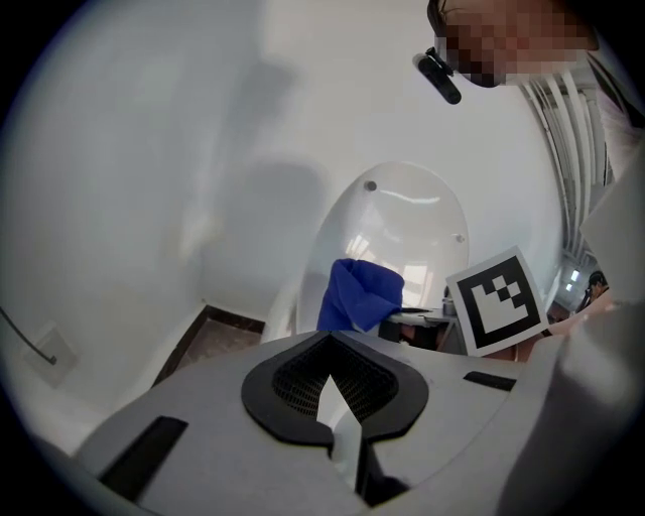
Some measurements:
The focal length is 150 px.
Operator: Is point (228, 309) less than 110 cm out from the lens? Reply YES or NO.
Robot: YES
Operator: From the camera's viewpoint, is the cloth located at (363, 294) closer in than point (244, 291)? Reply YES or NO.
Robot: YES
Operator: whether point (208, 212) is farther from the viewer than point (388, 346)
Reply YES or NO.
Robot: YES
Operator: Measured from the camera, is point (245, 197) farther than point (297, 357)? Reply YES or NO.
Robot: YES
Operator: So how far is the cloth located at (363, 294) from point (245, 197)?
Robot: 53.0 cm
